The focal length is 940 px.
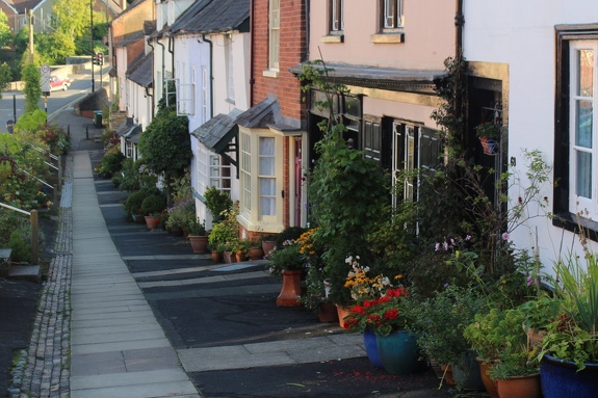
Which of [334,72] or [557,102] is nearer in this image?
[557,102]

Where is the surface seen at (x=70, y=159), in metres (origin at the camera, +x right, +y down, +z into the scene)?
(-13.80, -2.38, 56.74)

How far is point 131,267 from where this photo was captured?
20831 mm

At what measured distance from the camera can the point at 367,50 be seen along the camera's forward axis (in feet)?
44.2

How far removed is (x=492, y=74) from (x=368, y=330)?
291 centimetres

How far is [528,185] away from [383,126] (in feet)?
14.5

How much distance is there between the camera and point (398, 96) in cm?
1224

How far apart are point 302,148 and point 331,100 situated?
3801 millimetres

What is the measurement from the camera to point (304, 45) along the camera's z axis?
16.9m

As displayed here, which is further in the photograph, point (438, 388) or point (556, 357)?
point (438, 388)

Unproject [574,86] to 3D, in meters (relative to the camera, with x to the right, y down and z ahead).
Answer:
(2.38, -0.97, 8.11)

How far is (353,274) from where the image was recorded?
1101 centimetres

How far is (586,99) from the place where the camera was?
790cm

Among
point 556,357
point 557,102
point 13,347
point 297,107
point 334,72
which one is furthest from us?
point 297,107

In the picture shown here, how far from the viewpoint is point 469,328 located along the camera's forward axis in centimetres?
753

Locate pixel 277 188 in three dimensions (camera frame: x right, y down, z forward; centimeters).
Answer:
(-45, -21, 1939)

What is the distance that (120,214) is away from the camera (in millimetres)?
36245

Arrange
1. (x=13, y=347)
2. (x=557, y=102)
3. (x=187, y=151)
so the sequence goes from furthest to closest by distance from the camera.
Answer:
(x=187, y=151)
(x=13, y=347)
(x=557, y=102)

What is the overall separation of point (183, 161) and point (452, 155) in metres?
21.5

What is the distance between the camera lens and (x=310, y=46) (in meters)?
16.6

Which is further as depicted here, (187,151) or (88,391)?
(187,151)

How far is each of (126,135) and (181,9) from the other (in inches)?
557

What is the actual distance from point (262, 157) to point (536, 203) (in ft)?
35.6
